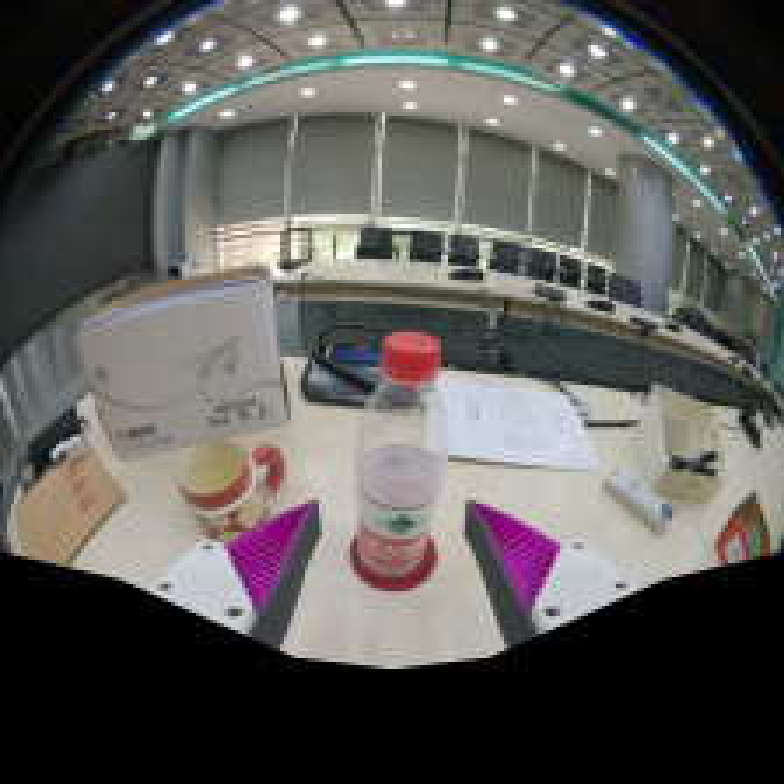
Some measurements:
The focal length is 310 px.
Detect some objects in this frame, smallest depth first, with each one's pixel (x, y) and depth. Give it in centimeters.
- clear plastic water bottle: [400, 449], 17.3 cm
- red and cream mug: [225, 488], 22.8 cm
- red round coaster: [425, 568], 26.8 cm
- white cardboard box: [190, 365], 33.2 cm
- white paper sheet: [488, 421], 47.8 cm
- black office chair: [621, 288], 248.0 cm
- black office chair: [425, 246], 405.1 cm
- black office chair: [505, 257], 406.1 cm
- black office chair: [376, 243], 408.4 cm
- black office chair: [540, 264], 421.3 cm
- black office chair: [463, 250], 438.9 cm
- black office chair: [568, 271], 466.0 cm
- black office chair: [596, 278], 470.9 cm

